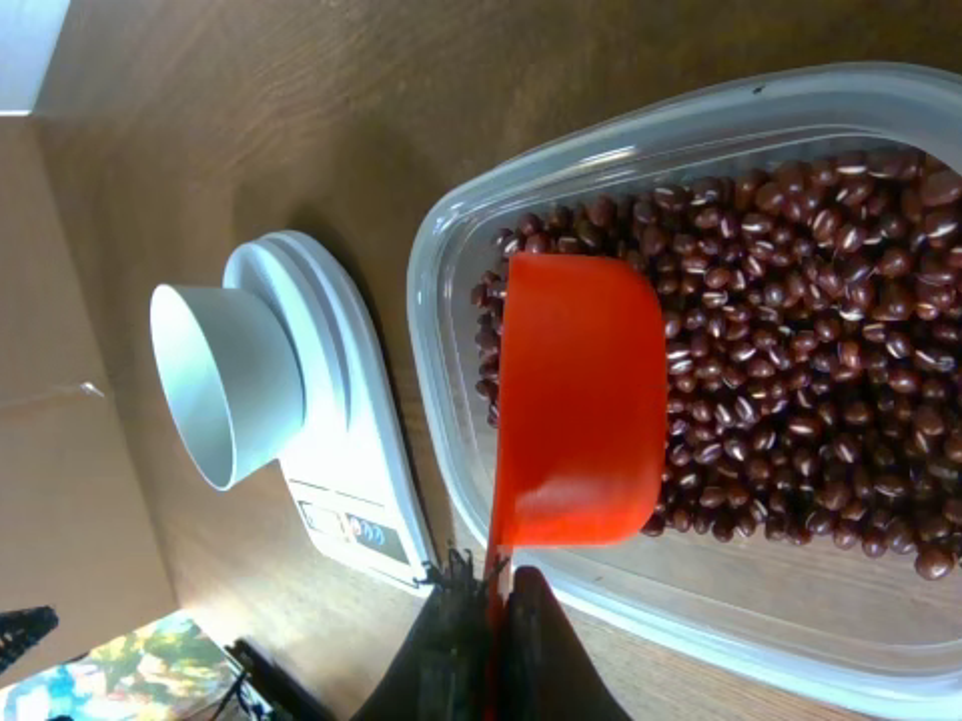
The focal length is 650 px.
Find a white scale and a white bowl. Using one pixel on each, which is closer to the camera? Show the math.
White scale: pixel (341, 459), depth ≈ 38.3 cm
White bowl: pixel (221, 347), depth ≈ 32.4 cm
Comparison: 32.4 < 38.3
Closer to the camera: white bowl
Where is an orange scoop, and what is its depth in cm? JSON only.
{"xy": [582, 339], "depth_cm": 11.7}
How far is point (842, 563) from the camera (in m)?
0.154
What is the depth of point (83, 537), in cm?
100.9
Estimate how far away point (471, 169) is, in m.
0.276
